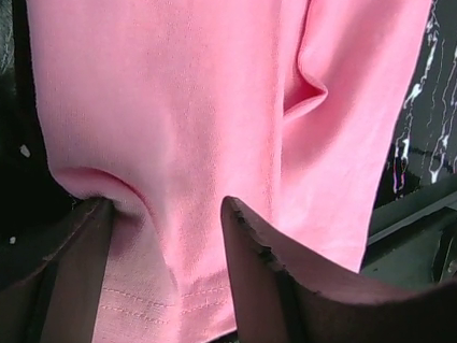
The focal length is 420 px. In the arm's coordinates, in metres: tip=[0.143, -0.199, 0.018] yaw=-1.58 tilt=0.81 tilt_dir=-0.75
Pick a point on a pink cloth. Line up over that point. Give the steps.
Pink cloth: at (225, 39)
Spot straight below the gripper: (159, 207)
Error right in the picture: about 0.028 m
Error up in the picture: about 0.058 m
Picture right, in the arm's axes = (cos(yaw), sin(yaw)) = (cos(-1.58), sin(-1.58)) = (-0.009, -1.000)
Picture up, in the arm's axes = (-sin(yaw), cos(yaw)) = (1.000, -0.009)
Move = error right * picture right + error up * picture up = 0.028 * (-0.009, -1.000) + 0.058 * (1.000, -0.009) = (0.058, -0.029) m
New position = tip + move = (0.143, -0.199) + (0.058, -0.029) = (0.201, -0.228) m
Distance to move = sqrt(0.058^2 + (-0.029)^2) = 0.065 m
Lined up before the move (within 0.02 m)? 0.065 >= 0.02, so no
